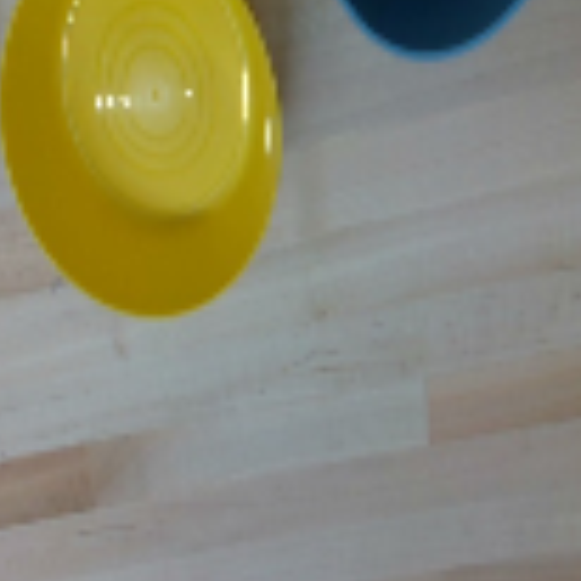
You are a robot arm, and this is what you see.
Question: Need depth of the bowl near <138, 132> from the camera. No need to be exact.
Answer: 13 in.

Question: Which is farther from the spot the photo was taken from, point <194, 521> or point <521, 194>?
Answer: Point <194, 521>.

Question: How far does the camera sit from point <183, 14>? No need to be exact.
Answer: 12 in.

